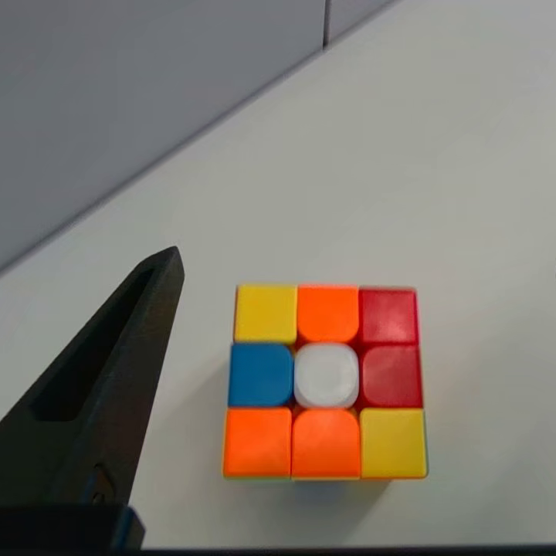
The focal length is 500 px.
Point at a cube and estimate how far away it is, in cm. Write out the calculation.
Location: (323, 381)
Edges: (325, 285), (325, 479)
Apparent size = 479 − 285 = 194 px
True size ≈ 5.8 cm
Distance from the camera = focal length × true size / apparent size = 500 × 5.8 / 194 = 14.9 cm
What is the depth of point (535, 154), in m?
0.259
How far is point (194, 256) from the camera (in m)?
0.222
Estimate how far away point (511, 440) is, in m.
0.200
